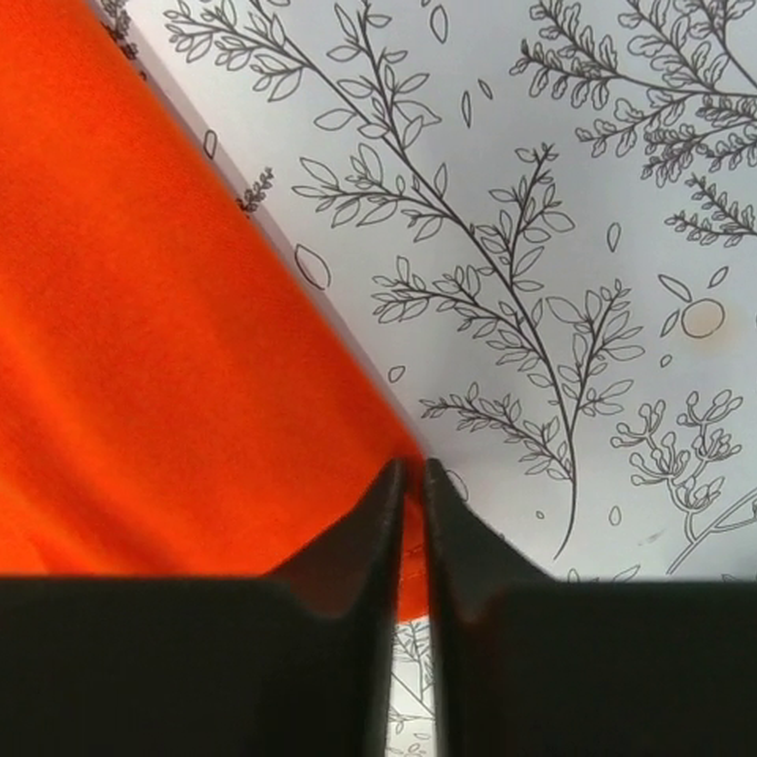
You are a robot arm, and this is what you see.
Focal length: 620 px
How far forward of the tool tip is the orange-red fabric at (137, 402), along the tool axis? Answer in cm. Something like 0.6 cm.
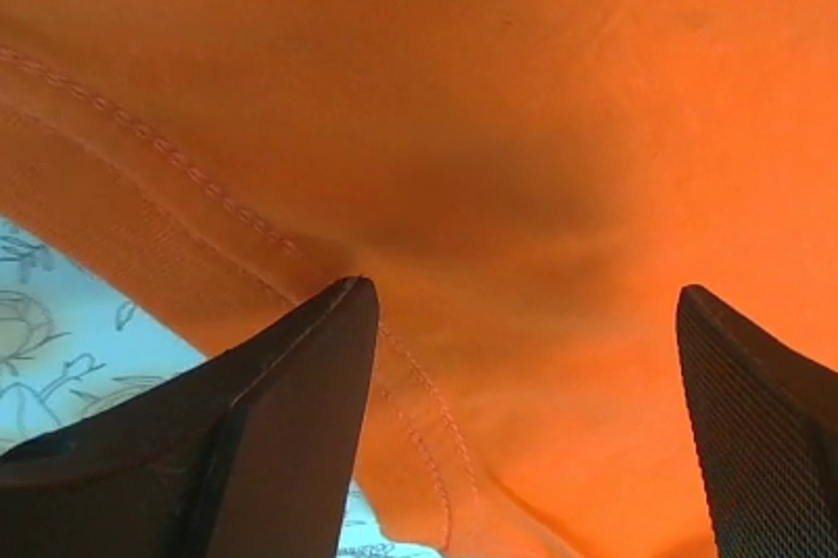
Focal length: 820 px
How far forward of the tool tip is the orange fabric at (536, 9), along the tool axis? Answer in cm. Something like 2.6 cm.
